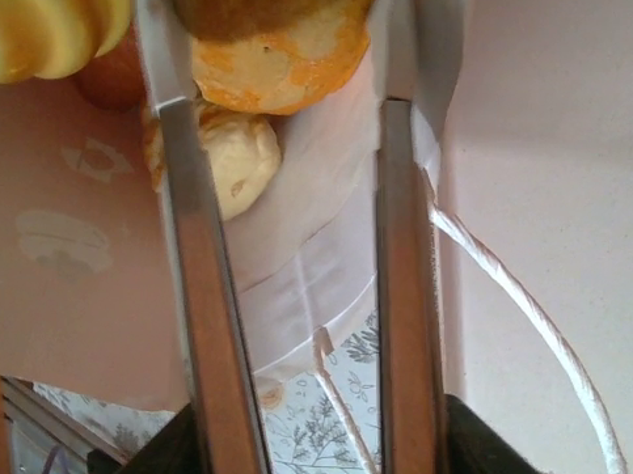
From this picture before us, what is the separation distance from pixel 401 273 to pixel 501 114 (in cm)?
19.1

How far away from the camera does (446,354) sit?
28.8cm

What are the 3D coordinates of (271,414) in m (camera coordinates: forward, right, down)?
(0.385, -0.034, 0.136)

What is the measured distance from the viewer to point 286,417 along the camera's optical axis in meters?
0.38

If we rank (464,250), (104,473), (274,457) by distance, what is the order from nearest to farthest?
(464,250), (274,457), (104,473)

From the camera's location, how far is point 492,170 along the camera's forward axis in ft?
0.84

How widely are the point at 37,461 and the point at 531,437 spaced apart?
0.65m

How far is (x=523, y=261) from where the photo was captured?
0.837 ft

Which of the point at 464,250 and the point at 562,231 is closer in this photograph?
the point at 562,231

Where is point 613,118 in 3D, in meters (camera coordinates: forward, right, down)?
(0.224, 0.130, -0.052)

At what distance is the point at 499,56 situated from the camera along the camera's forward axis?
0.25m

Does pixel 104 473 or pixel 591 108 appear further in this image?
pixel 104 473

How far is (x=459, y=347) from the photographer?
0.28m

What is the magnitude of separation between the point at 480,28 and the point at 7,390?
0.73 m

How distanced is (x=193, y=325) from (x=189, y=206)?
0.070ft

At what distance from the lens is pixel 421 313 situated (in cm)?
8.5

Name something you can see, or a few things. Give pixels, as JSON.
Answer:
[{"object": "brown bun", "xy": [270, 0]}, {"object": "pale yellow roll", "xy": [39, 0]}]

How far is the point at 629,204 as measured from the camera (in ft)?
0.74
